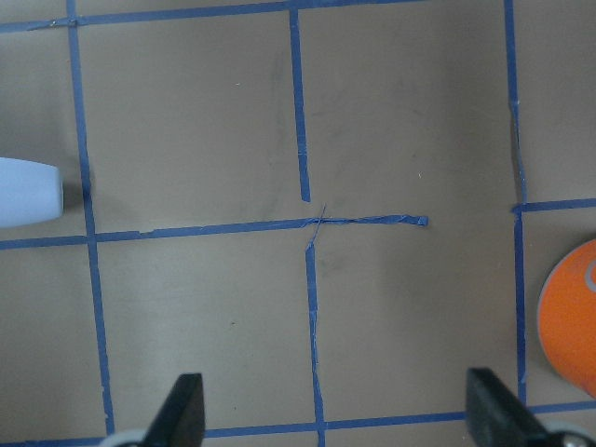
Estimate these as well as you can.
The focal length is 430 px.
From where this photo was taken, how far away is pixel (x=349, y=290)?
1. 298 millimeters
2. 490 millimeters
2
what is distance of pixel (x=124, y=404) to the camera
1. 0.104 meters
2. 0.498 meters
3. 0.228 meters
2
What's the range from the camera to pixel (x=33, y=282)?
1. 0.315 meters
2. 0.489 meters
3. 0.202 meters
2
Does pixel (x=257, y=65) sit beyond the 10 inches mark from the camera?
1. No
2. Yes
2
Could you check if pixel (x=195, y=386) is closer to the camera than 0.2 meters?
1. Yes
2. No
1
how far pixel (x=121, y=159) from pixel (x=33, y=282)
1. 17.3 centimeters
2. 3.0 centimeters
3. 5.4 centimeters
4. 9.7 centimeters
1
